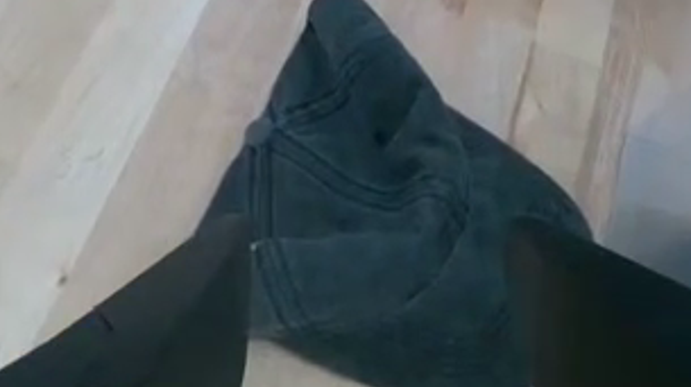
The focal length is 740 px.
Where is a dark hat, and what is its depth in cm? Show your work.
Location: (397, 227)
Edges: (333, 371), (457, 114)
Size in the image = sqrt((457 - 333)^2 + (371 - 114)^2) = 285 px
Actual size: about 13.6 cm
Depth = focal length * actual size / size in the image = 740 * 13.6 / 285 = 35.3 cm
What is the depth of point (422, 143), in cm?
34.0
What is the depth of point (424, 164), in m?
0.34
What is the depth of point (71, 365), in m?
0.06
